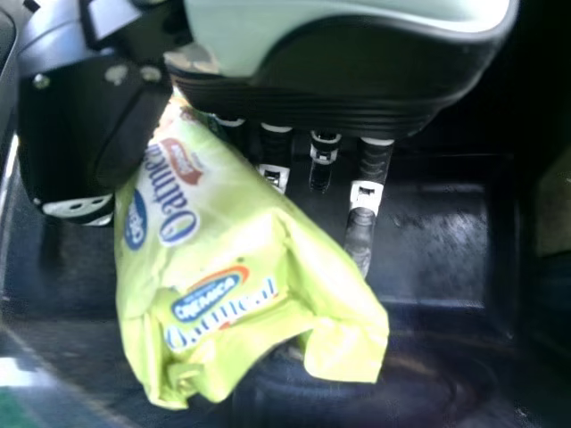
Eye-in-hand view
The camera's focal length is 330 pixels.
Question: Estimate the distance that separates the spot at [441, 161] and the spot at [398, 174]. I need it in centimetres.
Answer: Estimated: 4.8 cm.

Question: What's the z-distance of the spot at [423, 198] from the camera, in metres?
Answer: Estimated at 0.322 m.

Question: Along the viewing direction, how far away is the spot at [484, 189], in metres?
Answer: Close to 0.295 m.

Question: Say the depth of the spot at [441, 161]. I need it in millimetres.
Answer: The camera is 319 mm from the spot at [441, 161].

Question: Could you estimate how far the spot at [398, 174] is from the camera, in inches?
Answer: Somewhere near 13.3 in.

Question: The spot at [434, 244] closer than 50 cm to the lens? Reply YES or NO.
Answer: YES

